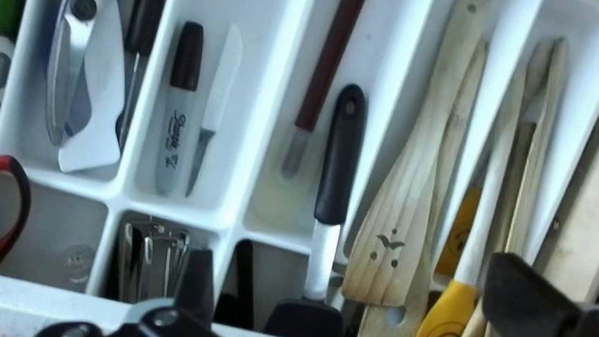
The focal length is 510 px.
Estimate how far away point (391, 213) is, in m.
0.44
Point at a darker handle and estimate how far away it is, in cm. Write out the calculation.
Position in the image: (348, 119)
Edges: (326, 224), (356, 85)
Span in pixels = √((356 - 326)² + (224 - 85)²) = 142 px
Actual span ≈ 12.4 cm
Depth = focal length × actual span / span in pixels = 510 × 12.4 / 142 = 44.5 cm
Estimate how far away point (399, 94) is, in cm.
41.4
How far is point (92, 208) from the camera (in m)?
0.41
